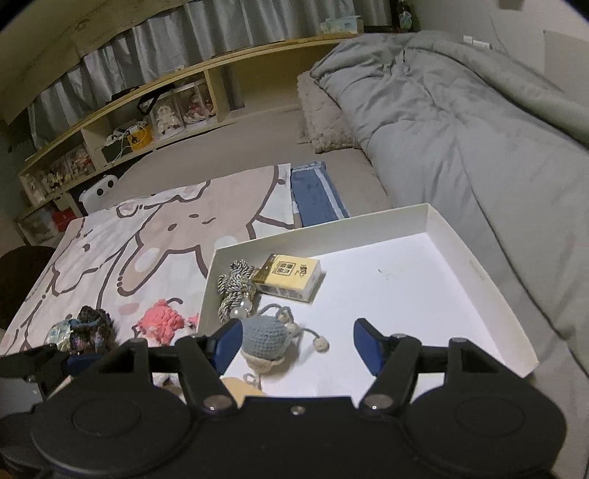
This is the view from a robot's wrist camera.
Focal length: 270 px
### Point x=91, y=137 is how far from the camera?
around 968 millimetres

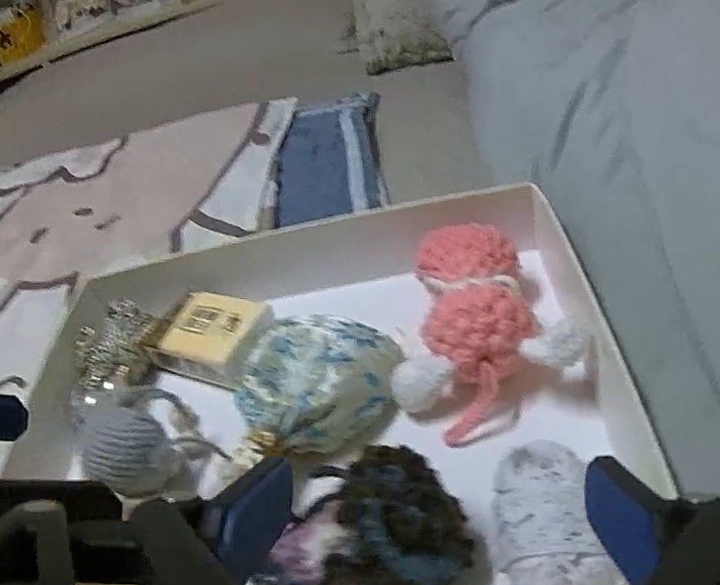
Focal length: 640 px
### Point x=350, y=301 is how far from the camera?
around 409 millimetres

